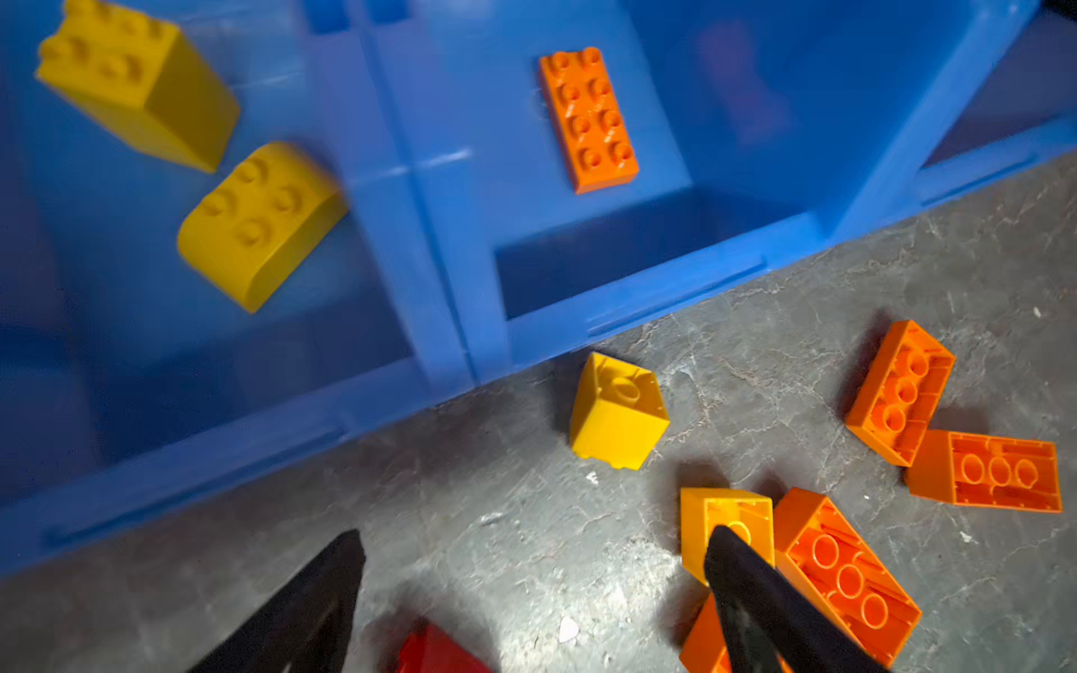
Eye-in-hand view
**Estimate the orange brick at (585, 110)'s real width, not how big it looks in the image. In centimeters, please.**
About 3.2 centimeters

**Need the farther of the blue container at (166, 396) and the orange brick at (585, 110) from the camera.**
The orange brick

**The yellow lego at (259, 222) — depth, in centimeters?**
About 14.3 centimeters

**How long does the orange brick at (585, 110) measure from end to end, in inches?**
About 2.5 inches

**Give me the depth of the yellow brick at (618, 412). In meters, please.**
About 0.150 meters

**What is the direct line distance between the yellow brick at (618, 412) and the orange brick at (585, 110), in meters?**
About 0.135 meters

